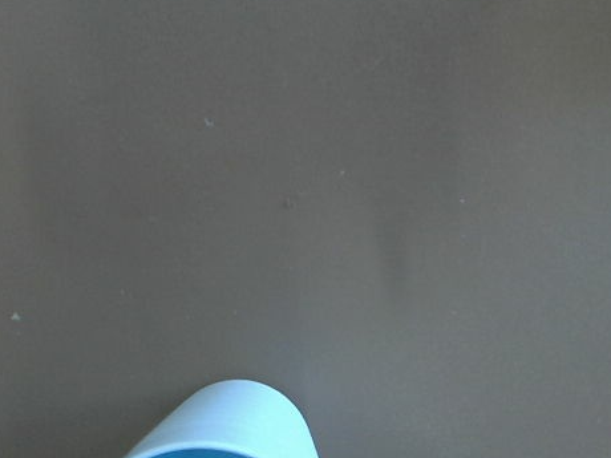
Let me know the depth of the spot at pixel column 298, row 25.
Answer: 23.4 cm
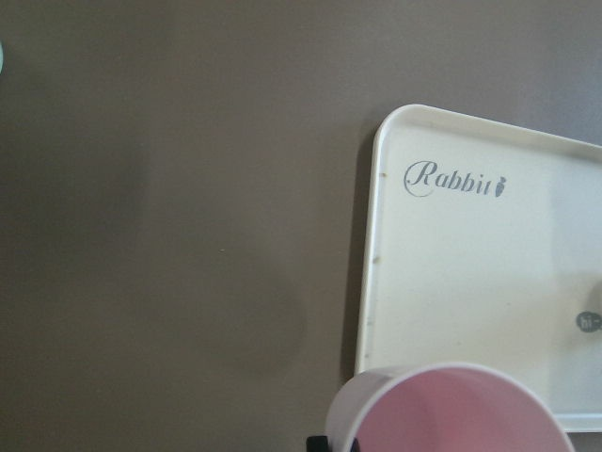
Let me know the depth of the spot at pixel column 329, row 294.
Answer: 28.8 cm
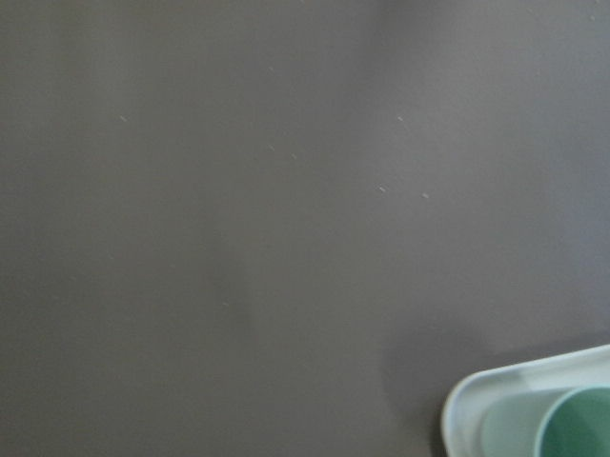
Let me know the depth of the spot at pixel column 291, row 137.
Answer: 33.2 cm
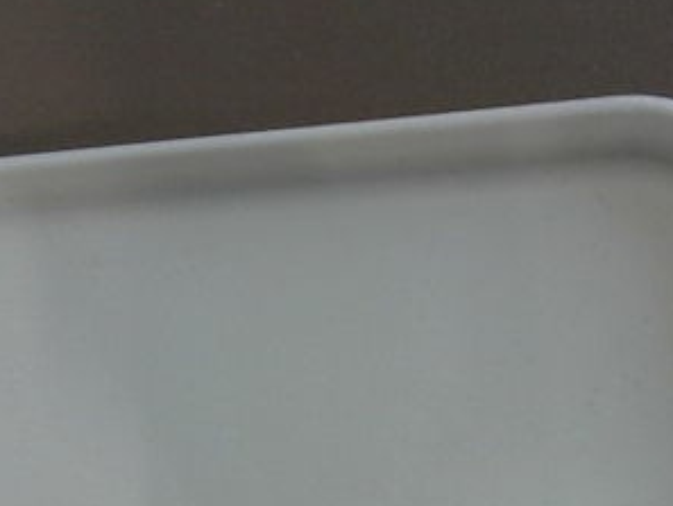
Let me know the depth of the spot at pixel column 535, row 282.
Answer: 21.2 cm
